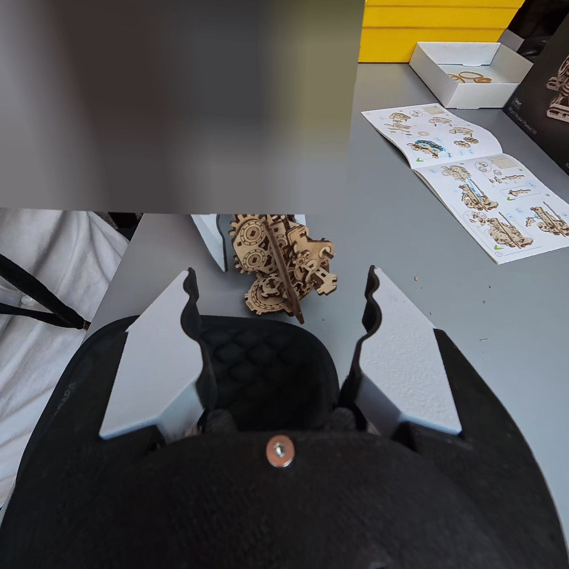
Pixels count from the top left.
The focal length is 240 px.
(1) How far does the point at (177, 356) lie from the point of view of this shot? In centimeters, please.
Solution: 7.6 cm
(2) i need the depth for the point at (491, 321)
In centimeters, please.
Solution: 19.8 cm
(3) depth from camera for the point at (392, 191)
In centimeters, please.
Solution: 28.2 cm
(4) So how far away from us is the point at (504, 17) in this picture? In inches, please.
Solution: 17.0 in
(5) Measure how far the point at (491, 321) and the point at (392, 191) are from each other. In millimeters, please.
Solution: 170 mm
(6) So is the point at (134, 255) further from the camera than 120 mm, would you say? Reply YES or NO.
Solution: YES
